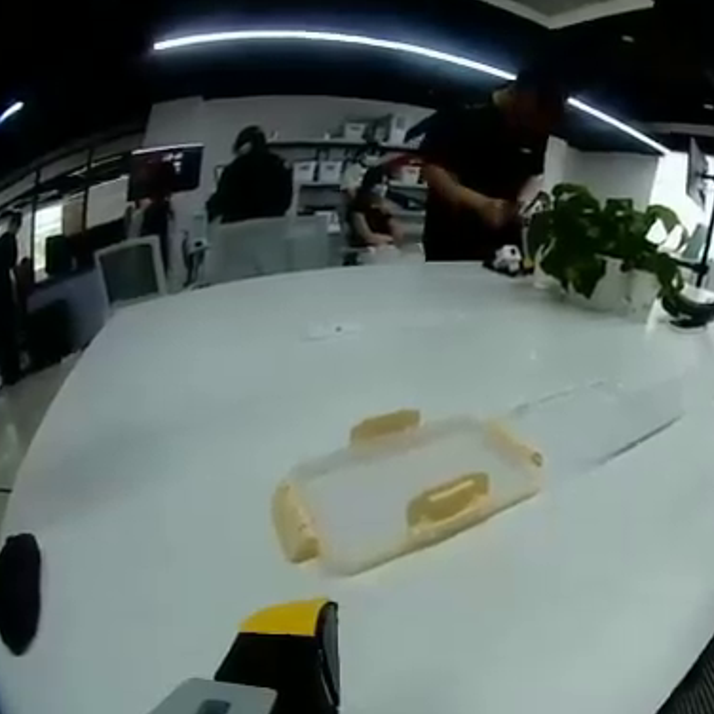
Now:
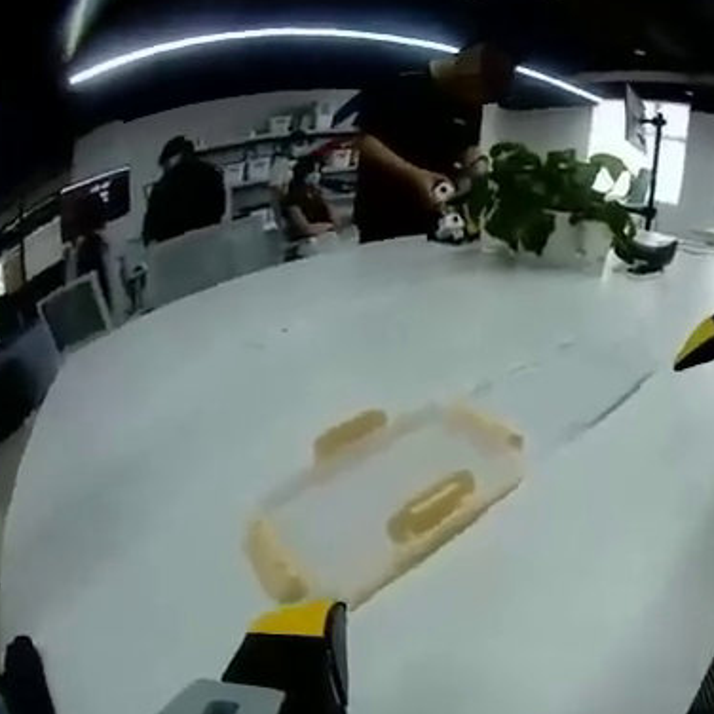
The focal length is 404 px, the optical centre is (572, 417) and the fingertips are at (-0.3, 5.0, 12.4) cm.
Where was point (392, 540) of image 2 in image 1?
[407, 521]
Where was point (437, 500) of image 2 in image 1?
[453, 493]
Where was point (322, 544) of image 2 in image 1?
[343, 515]
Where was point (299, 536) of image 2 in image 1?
[321, 504]
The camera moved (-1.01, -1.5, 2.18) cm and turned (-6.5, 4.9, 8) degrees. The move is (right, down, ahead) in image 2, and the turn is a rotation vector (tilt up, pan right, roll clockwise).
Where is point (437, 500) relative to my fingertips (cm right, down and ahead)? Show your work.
In image 1: (453, 493)
Lens distortion: small
Without the rotation = (453, 493) rotated by (6.5, -4.9, -8) degrees = (426, 466)
Disparity in y = 466 − 500 = -34 px
Pixels from centre = 466 − 417 = 49 px
Depth = (focal length × move down − pixels from centre × move ahead) / disparity = (404 × (-1.5) − 49 × 2.18) / (-34) = (-606 − 106.82) / (-34) = -712.82 / (-34) = 21.0 cm
Right of the camera ≈ -7.4 cm
Down from the camera ≈ 4.6 cm
Offset = (right, down, depth) − fingertips = (-7.4, 4.6, 21.0) − (-0.3, 5.0, 12.4) = (-7.1, -0.4, 8.6) cm
Would the fingertips close on that exact spot? no
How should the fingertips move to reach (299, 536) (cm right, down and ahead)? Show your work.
In image 1: (321, 504)
Lens distortion: too large to triangulate
Depth ≈ 19.3 cm
Right of the camera ≈ -16.4 cm
Down from the camera ≈ 7.1 cm
Offset = (right, down, depth) − fingertips = (-16.4, 7.1, 19.3) − (-0.3, 5.0, 12.4) = (-16.1, 2.1, 6.9) cm
Would the fingertips close on that exact spot? no
